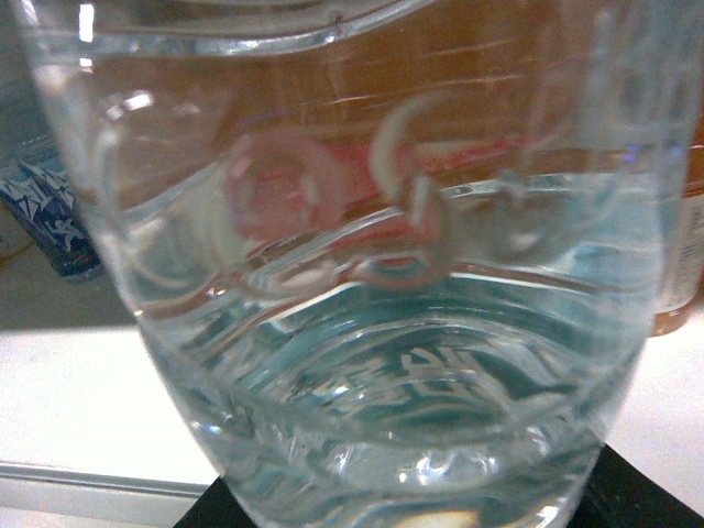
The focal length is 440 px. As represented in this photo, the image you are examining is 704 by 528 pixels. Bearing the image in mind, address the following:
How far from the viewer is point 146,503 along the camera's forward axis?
0.909 feet

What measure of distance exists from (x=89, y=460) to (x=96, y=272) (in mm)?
256

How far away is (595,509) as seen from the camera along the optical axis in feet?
0.218

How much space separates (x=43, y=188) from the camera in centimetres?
42.8

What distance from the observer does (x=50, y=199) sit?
43.6cm

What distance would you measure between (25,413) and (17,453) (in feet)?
0.132

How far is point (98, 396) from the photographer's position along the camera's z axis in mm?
343

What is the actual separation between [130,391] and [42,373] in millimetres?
110

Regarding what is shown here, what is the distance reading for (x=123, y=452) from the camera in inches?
11.62

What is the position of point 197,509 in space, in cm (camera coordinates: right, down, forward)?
(-3.0, 4.3, 7.9)

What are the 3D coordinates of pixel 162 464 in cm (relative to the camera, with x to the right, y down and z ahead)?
(-12.8, 12.5, 28.1)

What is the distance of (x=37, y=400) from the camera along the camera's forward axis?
35.7 centimetres

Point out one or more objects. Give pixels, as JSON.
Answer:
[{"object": "clear water bottle", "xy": [353, 275]}]

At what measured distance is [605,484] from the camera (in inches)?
2.72
